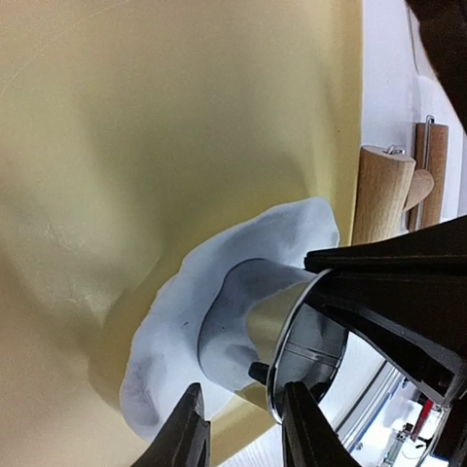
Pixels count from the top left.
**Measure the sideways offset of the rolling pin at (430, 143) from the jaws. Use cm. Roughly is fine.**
16 to the right

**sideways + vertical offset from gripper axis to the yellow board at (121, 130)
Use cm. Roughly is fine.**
4 to the left and 7 up

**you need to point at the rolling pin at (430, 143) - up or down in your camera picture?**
up

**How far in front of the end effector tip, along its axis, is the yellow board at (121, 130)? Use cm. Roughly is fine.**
3

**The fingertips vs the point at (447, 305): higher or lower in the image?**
lower

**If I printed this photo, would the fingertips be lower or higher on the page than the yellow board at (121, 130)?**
lower

